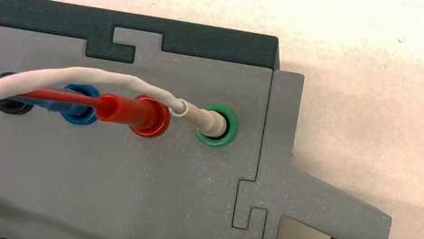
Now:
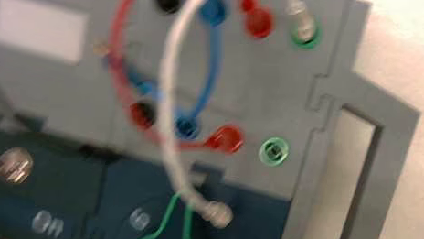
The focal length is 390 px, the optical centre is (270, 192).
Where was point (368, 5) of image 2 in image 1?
[301, 77]
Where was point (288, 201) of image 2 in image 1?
out of view
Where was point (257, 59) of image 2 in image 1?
[151, 165]
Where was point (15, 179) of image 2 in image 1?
out of view
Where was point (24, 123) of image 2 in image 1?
out of view
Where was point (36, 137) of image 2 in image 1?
out of view
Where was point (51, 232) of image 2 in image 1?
out of view
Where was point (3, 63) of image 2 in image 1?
out of view
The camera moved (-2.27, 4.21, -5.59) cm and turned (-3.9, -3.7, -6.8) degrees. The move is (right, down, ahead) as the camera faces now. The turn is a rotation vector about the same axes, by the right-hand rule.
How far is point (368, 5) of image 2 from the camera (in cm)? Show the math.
Same point in image 1: (301, 77)
Lens distortion: small
Without the rotation = (301, 77) rotated by (3.9, 3.7, 6.8) degrees = (343, 53)
Shift in y = 53 - 5 = 48 px
Pixels from centre = 53 - 192 = -139 px
Depth = (focal length * move down - pixels from centre * move ahead) / shift = (390 * 4.21 - (-139) * (-5.59)) / 48 = (1641.9 - 777.01) / 48 = 864.89 / 48 = 18.0 cm
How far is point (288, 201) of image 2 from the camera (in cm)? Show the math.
Same point in image 1: out of view, so can't triangulate
Estimated depth ≈ 19.5 cm
